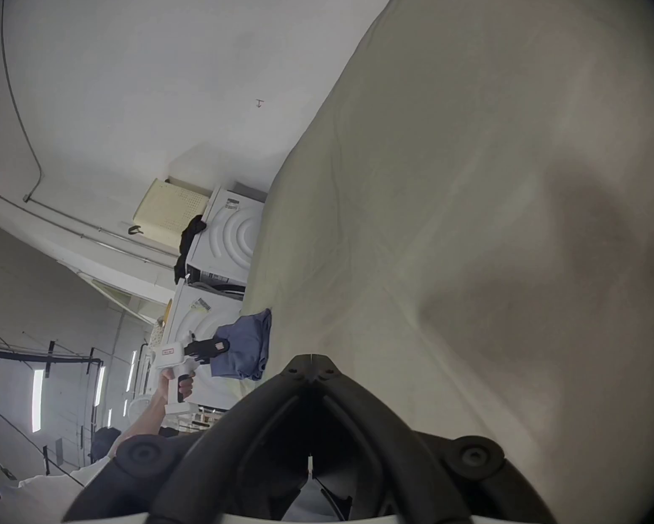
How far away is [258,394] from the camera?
0.075 metres

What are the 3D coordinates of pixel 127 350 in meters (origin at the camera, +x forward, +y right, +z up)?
(4.401, -5.010, -2.319)

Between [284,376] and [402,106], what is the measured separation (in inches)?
12.67

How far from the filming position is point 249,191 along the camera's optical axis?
5.122ft

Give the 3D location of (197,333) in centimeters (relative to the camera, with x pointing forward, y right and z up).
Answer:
(100.2, -61.0, -34.7)

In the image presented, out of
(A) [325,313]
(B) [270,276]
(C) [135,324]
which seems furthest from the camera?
(C) [135,324]

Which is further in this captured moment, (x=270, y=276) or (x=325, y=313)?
(x=270, y=276)

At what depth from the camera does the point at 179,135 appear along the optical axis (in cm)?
111.9

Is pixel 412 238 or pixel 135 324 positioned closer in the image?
pixel 412 238

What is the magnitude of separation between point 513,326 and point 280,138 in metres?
1.317

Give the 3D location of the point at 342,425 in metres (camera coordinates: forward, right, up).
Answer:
(0.072, 0.006, -0.058)

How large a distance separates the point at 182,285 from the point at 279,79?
109.1 centimetres

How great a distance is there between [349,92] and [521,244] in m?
0.574

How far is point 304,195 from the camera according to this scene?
57.2 centimetres

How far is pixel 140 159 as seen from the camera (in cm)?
125.8

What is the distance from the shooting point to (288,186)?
0.849 meters

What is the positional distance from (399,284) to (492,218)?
3.67 inches

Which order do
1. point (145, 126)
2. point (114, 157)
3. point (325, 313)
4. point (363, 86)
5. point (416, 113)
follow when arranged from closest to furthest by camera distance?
point (416, 113) → point (325, 313) → point (363, 86) → point (145, 126) → point (114, 157)

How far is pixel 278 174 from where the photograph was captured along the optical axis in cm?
125.8

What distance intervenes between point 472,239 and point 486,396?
9.8cm

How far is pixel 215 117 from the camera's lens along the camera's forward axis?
40.66 inches

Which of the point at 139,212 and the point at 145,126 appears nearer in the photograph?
the point at 145,126

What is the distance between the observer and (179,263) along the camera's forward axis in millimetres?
1323
